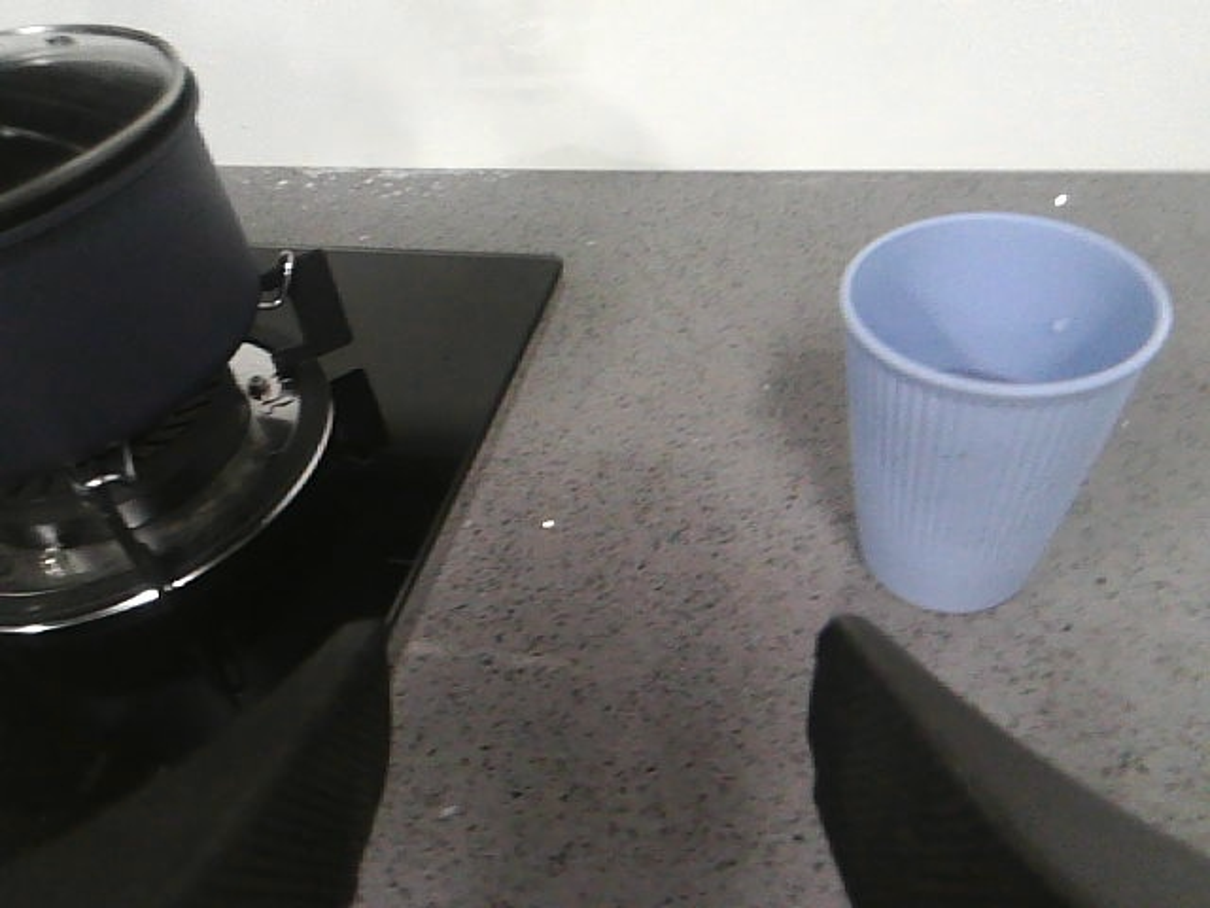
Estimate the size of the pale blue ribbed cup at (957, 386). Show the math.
Real span ≈ 11.7 cm
Edge pixels: (862, 555), (1053, 220)
Span in the image = √((1053 - 862)² + (555 - 220)²) = 386 px
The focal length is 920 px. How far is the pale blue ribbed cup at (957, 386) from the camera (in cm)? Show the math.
Distance from the camera = focal length · real span / span in the image = 920 · 11.7 / 386 = 27.9 cm
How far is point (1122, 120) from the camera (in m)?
0.480
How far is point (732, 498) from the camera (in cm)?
34.9
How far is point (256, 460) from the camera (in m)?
0.372
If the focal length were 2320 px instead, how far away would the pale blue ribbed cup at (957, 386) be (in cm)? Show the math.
Distance from the camera = focal length · real span / span in the image = 2320 · 11.7 / 386 = 70.3 cm
